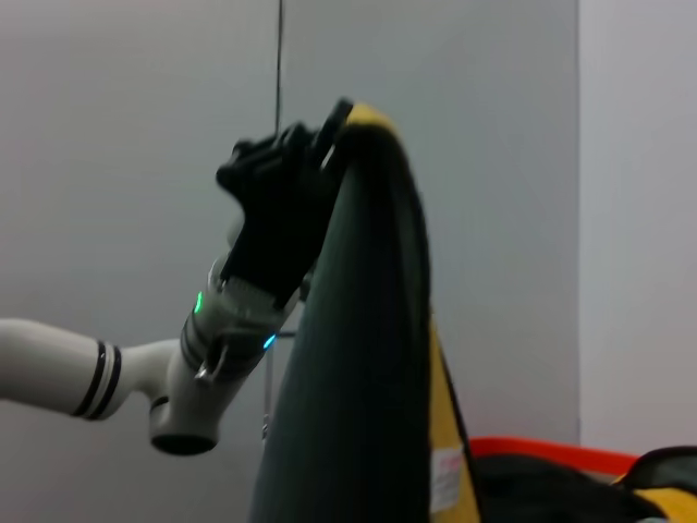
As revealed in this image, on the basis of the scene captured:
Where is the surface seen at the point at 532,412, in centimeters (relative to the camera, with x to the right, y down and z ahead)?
(21.8, 18.5, 82.2)

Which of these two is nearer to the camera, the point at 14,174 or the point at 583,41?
the point at 14,174

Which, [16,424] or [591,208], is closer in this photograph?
[16,424]

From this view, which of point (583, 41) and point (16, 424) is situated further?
point (583, 41)

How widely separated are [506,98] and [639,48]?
0.528ft

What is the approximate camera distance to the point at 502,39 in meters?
0.856

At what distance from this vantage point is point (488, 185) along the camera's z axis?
32.92 inches

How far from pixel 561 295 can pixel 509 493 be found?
0.382m

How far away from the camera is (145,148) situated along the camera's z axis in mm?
755

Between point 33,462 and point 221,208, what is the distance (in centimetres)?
33.7

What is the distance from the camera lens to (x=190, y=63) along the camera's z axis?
76.7 cm

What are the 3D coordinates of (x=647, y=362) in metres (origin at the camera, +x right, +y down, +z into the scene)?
(0.324, 0.110, 0.739)

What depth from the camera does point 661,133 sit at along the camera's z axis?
74.1cm

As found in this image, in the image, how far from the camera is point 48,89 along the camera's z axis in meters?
0.741

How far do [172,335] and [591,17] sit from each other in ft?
2.173

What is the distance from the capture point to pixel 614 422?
2.562 ft

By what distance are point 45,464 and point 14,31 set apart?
0.476 meters

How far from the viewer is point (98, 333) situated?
73.1cm

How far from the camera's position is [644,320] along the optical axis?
2.450ft

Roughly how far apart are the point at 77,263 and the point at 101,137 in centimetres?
14.3

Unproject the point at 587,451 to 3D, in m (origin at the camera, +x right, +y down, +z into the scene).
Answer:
(0.252, 0.205, 0.726)
